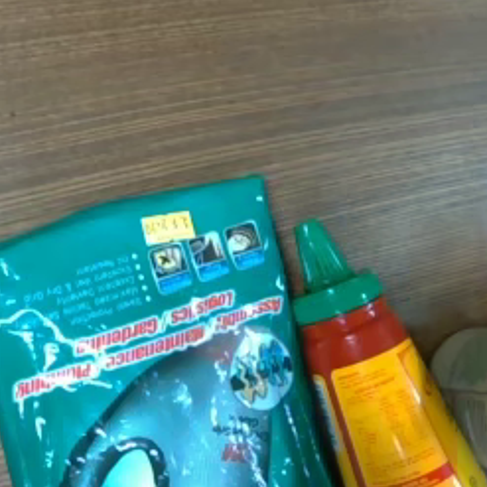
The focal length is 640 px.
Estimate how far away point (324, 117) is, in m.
0.328
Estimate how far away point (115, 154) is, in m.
0.294
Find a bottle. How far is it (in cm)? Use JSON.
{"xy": [411, 470], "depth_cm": 25.2}
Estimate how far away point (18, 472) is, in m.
0.249
